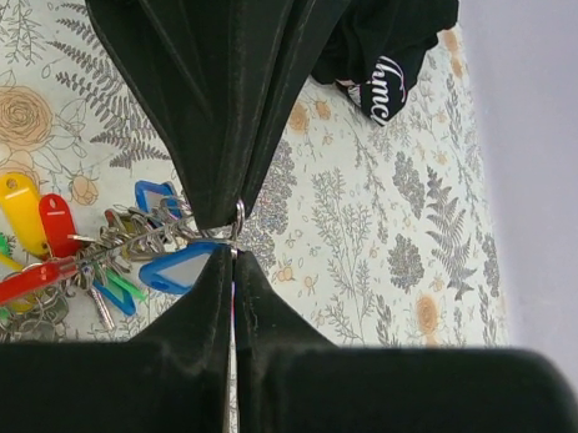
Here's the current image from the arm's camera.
Seen from the camera, does reaching the yellow tag at <16, 195> from its right put the hand between the blue tag at <172, 275> and the yellow tag at <16, 195>?
a) yes
b) no
Answer:
a) yes
From the camera's viewpoint, would 'go left of the yellow tag at <16, 195>' be a good hint for finding the blue tag at <172, 275>?
a) no
b) yes
Answer:
a) no
Which would a tape measure from the camera show a bigger reading for, the red tag at <53, 207> or the blue tag at <172, 275>?
a) the blue tag
b) the red tag
Answer:
b) the red tag
Considering only the blue tag at <172, 275> and the red tag at <53, 207>, is the red tag at <53, 207> in the foreground or the background?
a) the background
b) the foreground
Answer:
a) the background
If someone viewed this photo upside down, would the yellow tag at <16, 195> look lower than the blue tag at <172, 275> to them?
a) no
b) yes
Answer:
b) yes
If you stood in front of the camera looking at it, would the red tag at <53, 207> be on your right?
a) yes
b) no
Answer:
a) yes
